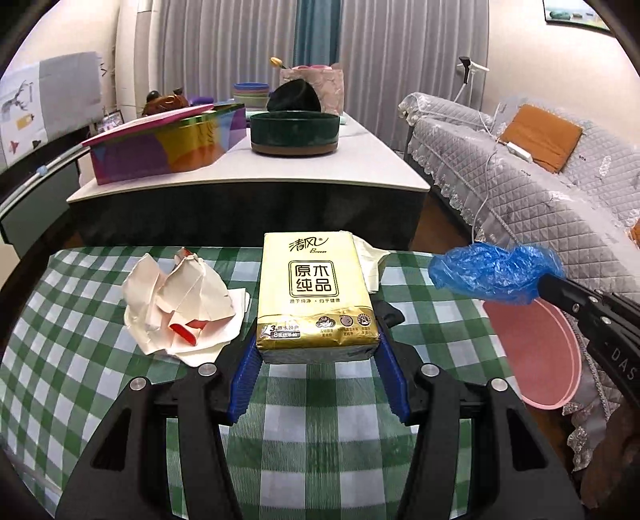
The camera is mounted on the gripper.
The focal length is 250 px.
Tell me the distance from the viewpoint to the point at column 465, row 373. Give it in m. 0.193
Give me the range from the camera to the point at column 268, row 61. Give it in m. 1.446
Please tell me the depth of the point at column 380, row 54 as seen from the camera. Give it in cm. 142.6
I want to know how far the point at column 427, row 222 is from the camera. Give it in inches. 41.9
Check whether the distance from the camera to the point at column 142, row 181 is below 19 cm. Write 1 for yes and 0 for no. 0
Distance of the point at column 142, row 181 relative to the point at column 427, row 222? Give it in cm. 109.8
